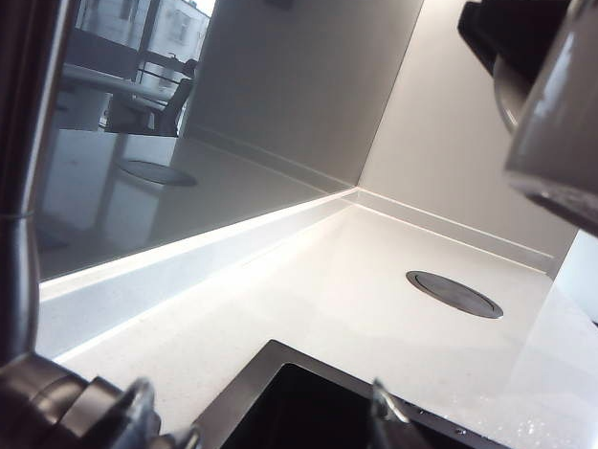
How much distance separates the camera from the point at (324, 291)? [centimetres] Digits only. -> 58.3
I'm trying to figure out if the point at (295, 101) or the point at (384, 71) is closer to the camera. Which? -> point at (295, 101)
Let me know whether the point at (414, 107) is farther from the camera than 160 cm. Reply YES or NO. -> NO.
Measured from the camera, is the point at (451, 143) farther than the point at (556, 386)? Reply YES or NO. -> YES.
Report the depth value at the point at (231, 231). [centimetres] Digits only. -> 57.3
